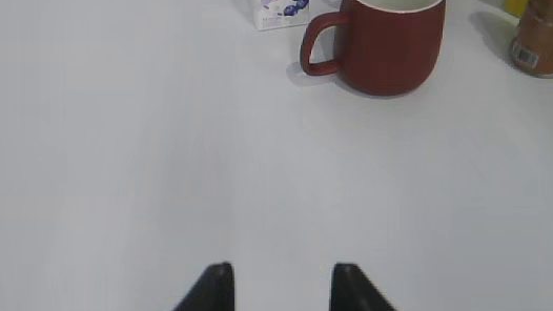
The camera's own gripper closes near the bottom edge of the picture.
Horizontal and vertical move so the jaws point at the red cup?
Answer:
Right by 0.086m, up by 0.033m.
Would the red cup remain out ahead of the end effector after it moves 0.16m forward? Return a boolean.
Answer:
True
